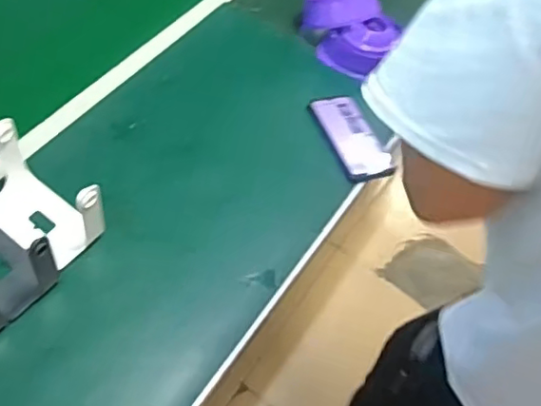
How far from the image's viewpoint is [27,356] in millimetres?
653

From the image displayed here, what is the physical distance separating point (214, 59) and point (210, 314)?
1.541 ft

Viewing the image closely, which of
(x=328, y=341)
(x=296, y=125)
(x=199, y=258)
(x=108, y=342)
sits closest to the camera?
(x=108, y=342)

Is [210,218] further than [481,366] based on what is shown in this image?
Yes

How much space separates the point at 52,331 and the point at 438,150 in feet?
1.57

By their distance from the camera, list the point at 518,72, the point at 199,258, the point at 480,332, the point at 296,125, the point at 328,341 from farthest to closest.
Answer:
the point at 328,341 → the point at 296,125 → the point at 199,258 → the point at 480,332 → the point at 518,72

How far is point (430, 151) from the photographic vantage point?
18.28 inches

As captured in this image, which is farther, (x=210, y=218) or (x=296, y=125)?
(x=296, y=125)

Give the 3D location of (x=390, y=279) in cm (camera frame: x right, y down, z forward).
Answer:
(31.9, 21.1, 178.3)

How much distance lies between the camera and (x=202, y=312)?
757 mm

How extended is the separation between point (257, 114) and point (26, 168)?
390mm

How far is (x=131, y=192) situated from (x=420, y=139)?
48.9 centimetres

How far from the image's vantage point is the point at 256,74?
1.03 meters

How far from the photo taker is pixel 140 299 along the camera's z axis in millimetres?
749

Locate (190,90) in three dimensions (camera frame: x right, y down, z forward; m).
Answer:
(-0.136, -0.187, 0.969)

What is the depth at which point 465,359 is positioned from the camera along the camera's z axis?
647 mm

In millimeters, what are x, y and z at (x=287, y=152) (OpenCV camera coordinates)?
(21, -80, 953)

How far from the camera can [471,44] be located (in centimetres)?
41.1

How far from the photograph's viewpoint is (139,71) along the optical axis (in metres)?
0.97

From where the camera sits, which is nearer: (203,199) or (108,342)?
(108,342)

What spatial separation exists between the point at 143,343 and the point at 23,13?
760mm

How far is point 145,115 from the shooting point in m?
0.91

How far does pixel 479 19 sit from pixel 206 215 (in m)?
0.53
